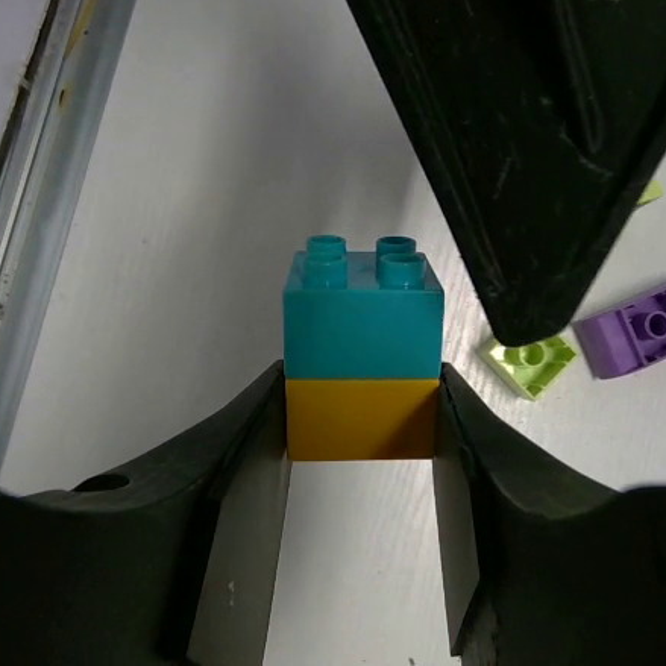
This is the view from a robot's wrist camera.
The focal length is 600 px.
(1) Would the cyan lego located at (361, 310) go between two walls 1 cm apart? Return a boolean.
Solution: False
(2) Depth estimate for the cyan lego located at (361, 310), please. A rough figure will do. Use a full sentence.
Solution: The cyan lego located at (361, 310) is at a depth of 11 cm.
